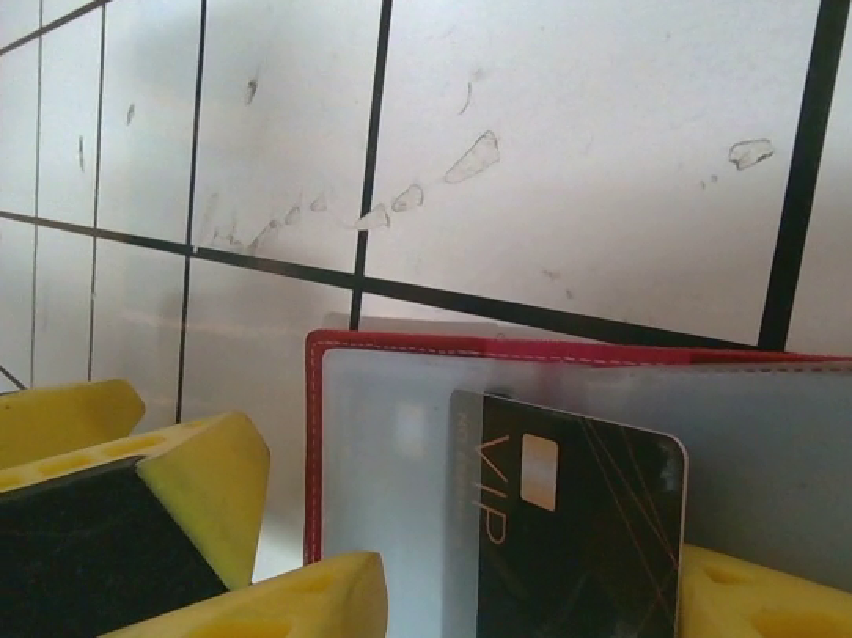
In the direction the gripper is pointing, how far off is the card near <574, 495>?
Around 1.0 cm
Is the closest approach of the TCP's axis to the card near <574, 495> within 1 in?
Yes
